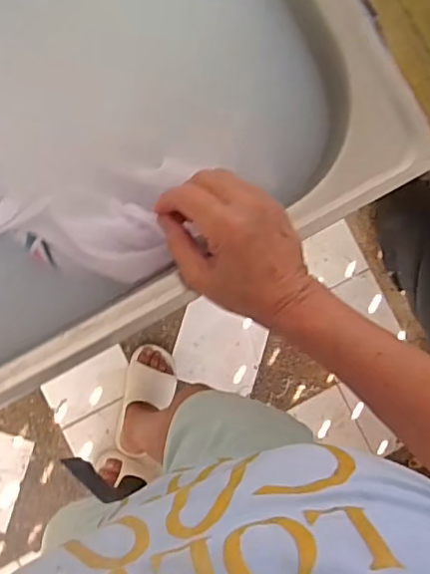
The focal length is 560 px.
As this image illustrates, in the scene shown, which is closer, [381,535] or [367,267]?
[381,535]

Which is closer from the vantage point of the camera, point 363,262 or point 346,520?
point 346,520

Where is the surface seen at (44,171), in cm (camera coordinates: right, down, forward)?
(-14.6, -9.7, 45.9)

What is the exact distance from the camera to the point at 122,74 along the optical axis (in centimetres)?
49.8

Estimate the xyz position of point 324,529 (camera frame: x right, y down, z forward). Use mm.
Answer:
(39, 90, 211)

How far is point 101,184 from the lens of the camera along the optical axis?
461 millimetres

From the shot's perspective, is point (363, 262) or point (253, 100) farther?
point (363, 262)

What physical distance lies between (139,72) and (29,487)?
0.956 meters

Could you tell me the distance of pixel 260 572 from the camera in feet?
0.649

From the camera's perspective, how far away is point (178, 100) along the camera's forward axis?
1.668 ft

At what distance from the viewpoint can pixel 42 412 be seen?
116.5 cm

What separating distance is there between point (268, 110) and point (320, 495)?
1.202ft

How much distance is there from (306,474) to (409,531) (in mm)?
51

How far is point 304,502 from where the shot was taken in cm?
22.8

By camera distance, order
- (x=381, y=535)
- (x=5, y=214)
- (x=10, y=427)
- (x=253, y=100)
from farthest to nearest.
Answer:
1. (x=10, y=427)
2. (x=253, y=100)
3. (x=5, y=214)
4. (x=381, y=535)

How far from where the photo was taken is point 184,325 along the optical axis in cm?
124.3

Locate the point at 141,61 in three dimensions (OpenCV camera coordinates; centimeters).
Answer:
(-6.8, -20.2, 49.9)

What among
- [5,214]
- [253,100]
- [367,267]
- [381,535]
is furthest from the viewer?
[367,267]

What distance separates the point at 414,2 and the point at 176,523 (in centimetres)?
44.2

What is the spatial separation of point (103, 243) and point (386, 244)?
96.8 centimetres

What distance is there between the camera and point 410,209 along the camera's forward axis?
1.177m

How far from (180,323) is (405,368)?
0.889 meters

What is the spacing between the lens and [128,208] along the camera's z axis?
453 millimetres
